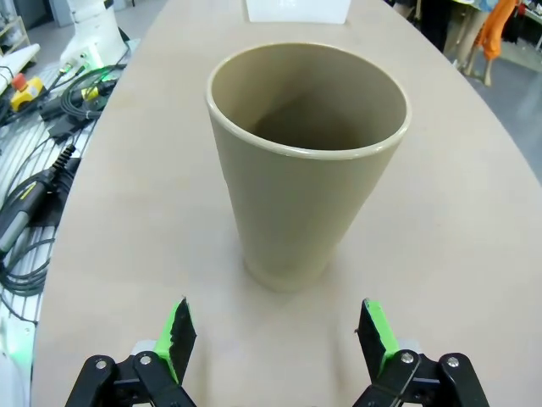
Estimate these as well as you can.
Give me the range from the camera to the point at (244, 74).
14.1 centimetres

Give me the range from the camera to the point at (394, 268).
24.6 centimetres

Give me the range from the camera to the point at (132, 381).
8.2 centimetres

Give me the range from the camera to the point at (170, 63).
42.1 centimetres

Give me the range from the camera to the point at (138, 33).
219.7 centimetres

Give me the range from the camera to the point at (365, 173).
10.9 centimetres

